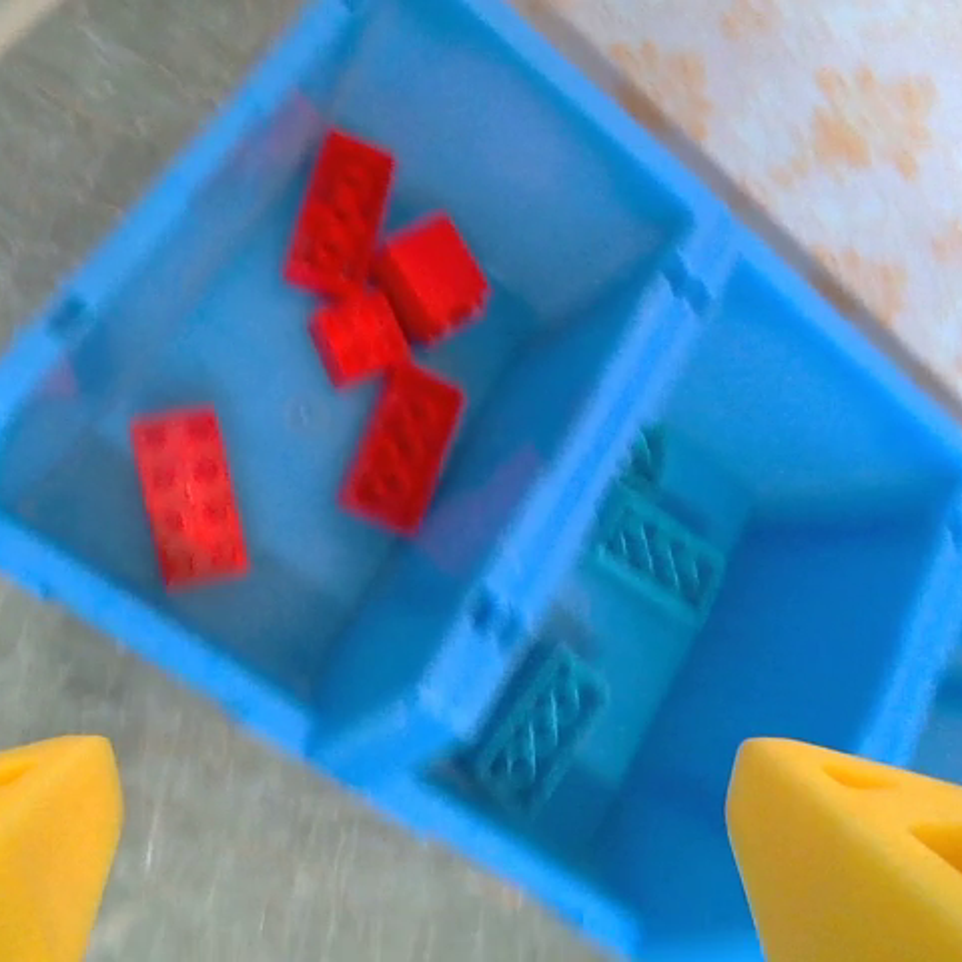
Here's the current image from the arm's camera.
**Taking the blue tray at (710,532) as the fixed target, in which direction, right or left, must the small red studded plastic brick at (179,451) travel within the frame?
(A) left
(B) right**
B

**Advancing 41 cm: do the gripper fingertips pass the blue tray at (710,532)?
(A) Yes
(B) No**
A

